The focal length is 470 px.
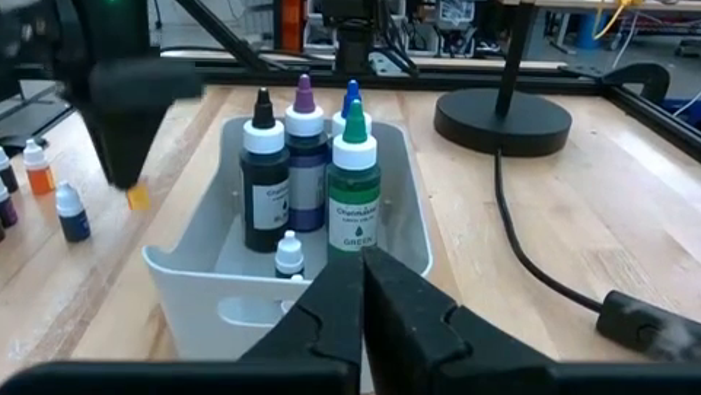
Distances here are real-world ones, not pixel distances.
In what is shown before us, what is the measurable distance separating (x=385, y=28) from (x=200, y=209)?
0.47 m

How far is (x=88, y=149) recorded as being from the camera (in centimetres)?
48.3

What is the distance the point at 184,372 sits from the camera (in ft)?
0.11

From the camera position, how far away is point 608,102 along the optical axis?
2.236 ft

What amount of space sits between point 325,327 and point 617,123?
65.3 cm

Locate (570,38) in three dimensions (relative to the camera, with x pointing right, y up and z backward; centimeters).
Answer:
(160.5, 116.8, -355.9)

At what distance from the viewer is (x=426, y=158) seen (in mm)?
505

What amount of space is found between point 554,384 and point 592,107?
71.8cm

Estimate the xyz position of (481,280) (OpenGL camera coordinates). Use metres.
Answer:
(0.091, -0.058, -0.344)

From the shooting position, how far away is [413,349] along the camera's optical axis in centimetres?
6.7

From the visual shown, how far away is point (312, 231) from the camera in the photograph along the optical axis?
0.37m

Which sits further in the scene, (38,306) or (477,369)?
(38,306)

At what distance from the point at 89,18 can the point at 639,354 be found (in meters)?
0.38

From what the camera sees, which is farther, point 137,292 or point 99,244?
point 99,244

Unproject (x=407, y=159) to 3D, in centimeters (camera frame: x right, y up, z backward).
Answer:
(3.9, 2.7, -33.2)

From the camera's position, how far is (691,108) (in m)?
2.51

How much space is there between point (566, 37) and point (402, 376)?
158.14 inches

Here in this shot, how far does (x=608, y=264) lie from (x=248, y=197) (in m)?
0.27

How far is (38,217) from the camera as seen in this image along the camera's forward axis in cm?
37.4

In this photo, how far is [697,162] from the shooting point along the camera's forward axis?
529 millimetres

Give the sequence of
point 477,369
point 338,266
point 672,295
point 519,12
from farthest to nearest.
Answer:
point 519,12 > point 672,295 > point 338,266 > point 477,369

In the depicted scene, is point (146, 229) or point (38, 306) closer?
point (38, 306)

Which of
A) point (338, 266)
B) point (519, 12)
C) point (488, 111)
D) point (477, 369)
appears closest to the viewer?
point (477, 369)
